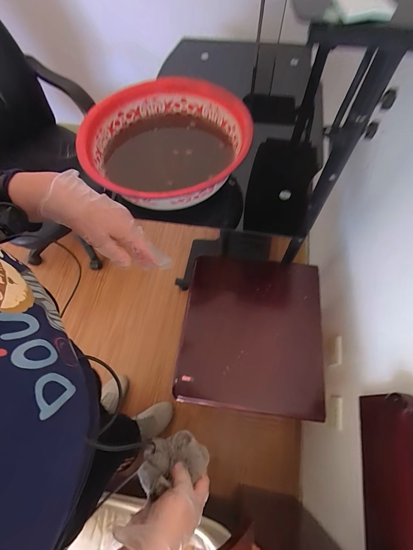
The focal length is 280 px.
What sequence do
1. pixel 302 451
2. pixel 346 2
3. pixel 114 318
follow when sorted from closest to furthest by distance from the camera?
pixel 346 2, pixel 302 451, pixel 114 318

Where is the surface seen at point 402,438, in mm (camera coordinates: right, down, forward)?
(380, 316, 534)

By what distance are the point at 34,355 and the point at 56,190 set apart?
217mm

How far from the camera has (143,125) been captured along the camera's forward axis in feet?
2.471

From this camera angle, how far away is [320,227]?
111.6cm

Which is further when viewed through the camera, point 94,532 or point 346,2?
point 94,532

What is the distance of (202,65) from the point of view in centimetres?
106.4

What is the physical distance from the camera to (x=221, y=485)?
105.4 centimetres

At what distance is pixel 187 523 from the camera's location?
0.329 meters

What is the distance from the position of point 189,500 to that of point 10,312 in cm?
30.9

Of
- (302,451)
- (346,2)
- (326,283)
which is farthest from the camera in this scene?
(326,283)

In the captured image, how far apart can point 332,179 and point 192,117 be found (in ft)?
1.359

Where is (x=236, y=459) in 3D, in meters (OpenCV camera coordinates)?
(0.120, 0.731, 1.088)

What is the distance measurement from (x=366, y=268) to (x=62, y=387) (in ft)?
3.473

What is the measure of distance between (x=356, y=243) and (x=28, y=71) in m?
1.411

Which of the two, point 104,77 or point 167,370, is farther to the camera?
point 104,77

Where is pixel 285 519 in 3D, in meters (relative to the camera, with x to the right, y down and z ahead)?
(0.267, 0.829, 0.936)

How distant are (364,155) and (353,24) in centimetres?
46.2

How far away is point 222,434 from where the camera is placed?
114.6cm

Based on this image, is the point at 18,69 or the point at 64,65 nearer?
the point at 18,69

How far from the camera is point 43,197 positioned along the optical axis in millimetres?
355

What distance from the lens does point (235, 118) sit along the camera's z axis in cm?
67.0

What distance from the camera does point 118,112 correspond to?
2.285 ft
